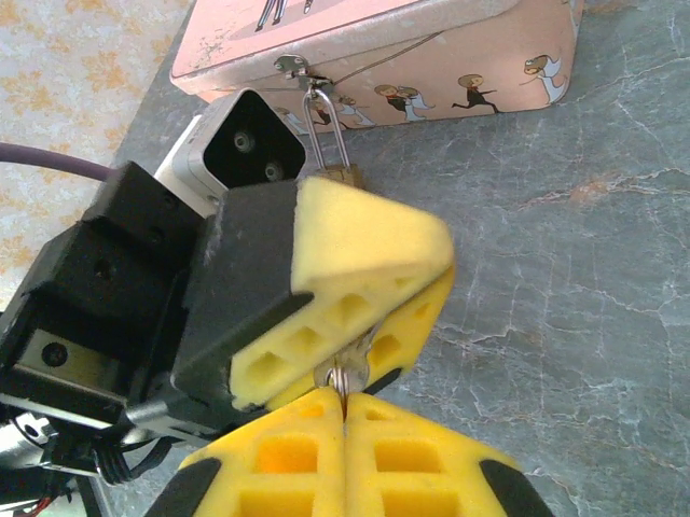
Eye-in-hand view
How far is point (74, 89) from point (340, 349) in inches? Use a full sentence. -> From point (74, 89) to point (340, 349) it is 24.5 inches.
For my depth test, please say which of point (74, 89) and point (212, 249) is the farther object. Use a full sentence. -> Between point (212, 249) and point (74, 89), the one that lies farther from the camera is point (74, 89).
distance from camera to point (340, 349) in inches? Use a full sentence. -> Measured from the camera, point (340, 349) is 4.1 inches away.
